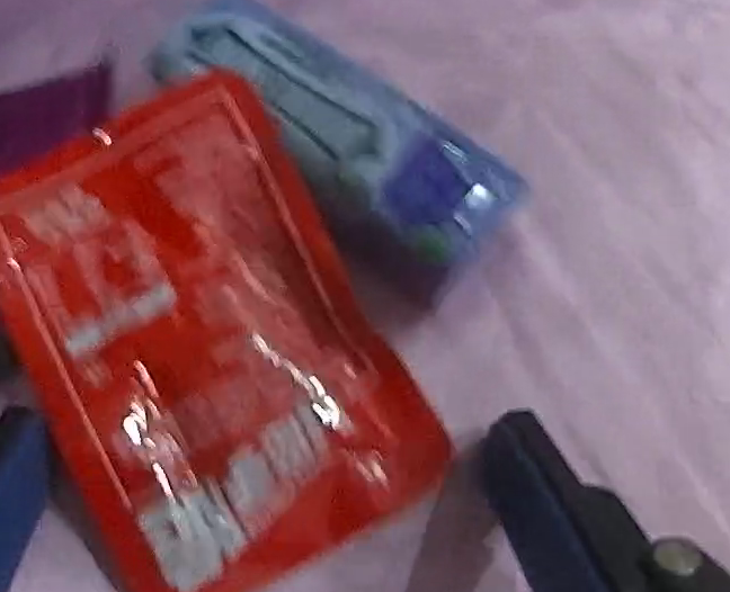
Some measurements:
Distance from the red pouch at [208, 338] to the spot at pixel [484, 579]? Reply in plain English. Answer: 0.070m
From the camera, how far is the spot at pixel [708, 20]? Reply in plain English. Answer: Depth: 0.187m.
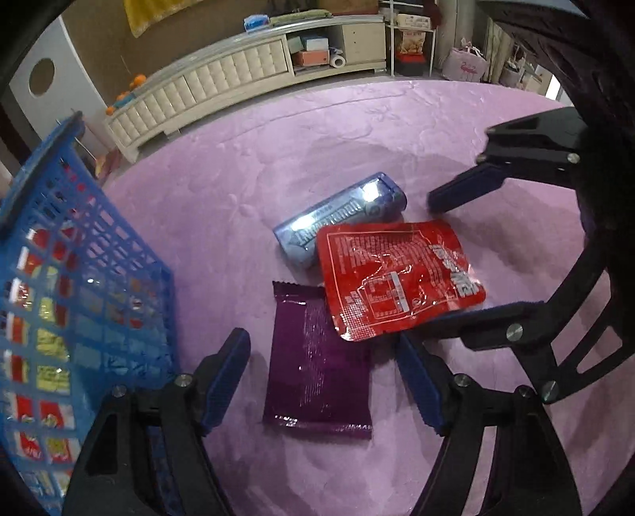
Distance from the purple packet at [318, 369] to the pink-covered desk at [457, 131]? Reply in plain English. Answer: 0.238m
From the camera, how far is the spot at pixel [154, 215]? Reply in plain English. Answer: Depth: 0.184m.
